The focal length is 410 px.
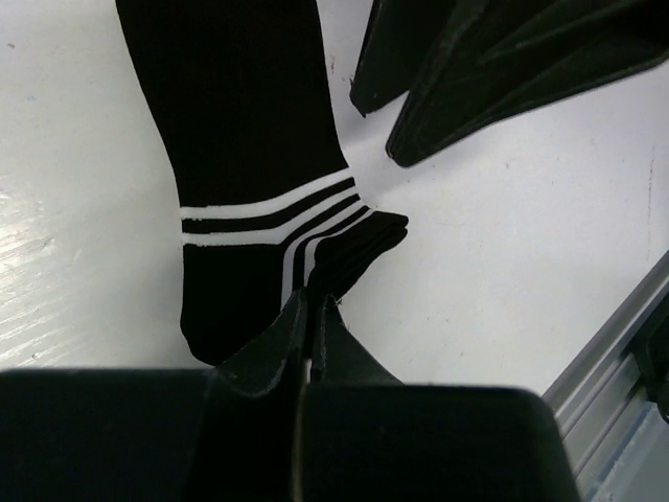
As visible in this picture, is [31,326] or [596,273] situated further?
[596,273]

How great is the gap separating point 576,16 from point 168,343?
160mm

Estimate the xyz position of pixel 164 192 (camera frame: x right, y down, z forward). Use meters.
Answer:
(-0.063, -0.023, 0.152)

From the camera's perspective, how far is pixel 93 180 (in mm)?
141

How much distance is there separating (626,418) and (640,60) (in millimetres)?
285

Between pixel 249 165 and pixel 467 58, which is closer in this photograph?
pixel 467 58

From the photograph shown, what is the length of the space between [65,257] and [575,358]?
29.5 cm

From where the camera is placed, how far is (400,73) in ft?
0.469

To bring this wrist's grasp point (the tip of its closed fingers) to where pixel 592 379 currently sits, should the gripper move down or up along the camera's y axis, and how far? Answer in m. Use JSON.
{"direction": "down", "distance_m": 0.068}

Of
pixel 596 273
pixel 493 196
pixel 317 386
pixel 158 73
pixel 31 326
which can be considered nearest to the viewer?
pixel 317 386

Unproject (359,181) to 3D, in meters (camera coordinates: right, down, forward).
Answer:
(0.012, -0.034, 0.195)

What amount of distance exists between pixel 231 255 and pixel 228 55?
0.080 m

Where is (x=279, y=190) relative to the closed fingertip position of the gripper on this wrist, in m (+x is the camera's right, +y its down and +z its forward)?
(-0.017, -0.044, 0.023)

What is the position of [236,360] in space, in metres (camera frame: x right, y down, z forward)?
(-0.020, 0.022, 0.084)

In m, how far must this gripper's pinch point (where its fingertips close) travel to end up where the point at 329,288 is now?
0.018

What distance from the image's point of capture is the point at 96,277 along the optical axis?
0.140m

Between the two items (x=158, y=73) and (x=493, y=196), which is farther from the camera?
(x=493, y=196)

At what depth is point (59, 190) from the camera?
0.136m

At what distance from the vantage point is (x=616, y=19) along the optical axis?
10.9 cm

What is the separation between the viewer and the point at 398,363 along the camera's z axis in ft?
0.658

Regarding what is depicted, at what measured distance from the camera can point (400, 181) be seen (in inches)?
8.17

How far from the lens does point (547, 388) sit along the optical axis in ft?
0.839

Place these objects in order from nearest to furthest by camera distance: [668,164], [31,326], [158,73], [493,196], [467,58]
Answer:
[467,58]
[31,326]
[158,73]
[493,196]
[668,164]

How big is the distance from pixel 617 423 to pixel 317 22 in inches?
12.76

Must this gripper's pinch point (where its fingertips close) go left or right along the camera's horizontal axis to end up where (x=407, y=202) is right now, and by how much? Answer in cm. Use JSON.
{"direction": "right", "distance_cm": 4.4}

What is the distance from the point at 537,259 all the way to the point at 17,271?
10.39 inches

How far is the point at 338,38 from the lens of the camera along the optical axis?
0.194 meters
